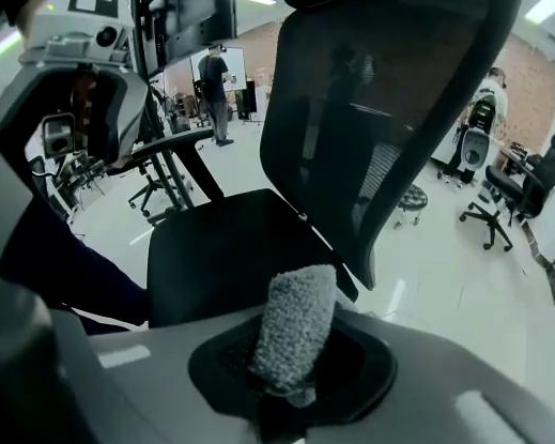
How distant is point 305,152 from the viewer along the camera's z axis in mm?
308

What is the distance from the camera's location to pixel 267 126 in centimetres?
41.9

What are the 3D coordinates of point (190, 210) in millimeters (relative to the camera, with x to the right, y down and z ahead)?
(-305, -41, 543)

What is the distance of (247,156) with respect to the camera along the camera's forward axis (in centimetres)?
207.1

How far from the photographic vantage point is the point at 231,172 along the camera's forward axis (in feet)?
5.81

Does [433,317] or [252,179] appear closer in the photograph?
[433,317]

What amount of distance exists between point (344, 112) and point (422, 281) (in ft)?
3.38

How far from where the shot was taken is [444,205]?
110.3 centimetres

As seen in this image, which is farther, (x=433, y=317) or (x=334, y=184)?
(x=433, y=317)

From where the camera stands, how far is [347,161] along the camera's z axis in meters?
0.22

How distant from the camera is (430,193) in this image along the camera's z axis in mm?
1258

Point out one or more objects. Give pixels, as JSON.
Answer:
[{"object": "cloth", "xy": [295, 323]}]

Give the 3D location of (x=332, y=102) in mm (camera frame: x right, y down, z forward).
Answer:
(85, -200, 222)

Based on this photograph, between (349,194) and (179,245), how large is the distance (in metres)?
0.46

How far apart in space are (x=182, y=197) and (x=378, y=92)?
3.657ft

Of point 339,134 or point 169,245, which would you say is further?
point 169,245

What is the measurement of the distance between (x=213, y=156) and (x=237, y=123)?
207.4 cm

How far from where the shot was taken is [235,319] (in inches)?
3.17
